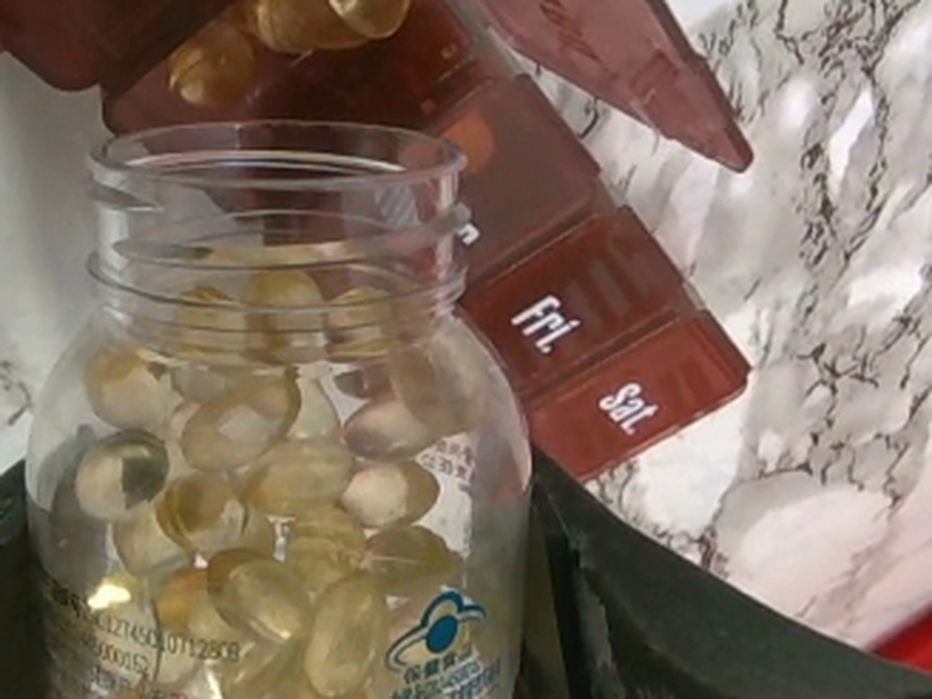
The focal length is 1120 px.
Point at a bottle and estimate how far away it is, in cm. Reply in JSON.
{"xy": [282, 456], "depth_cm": 9.6}
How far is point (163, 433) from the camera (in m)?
0.10
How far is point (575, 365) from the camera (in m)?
0.17
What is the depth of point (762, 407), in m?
0.23
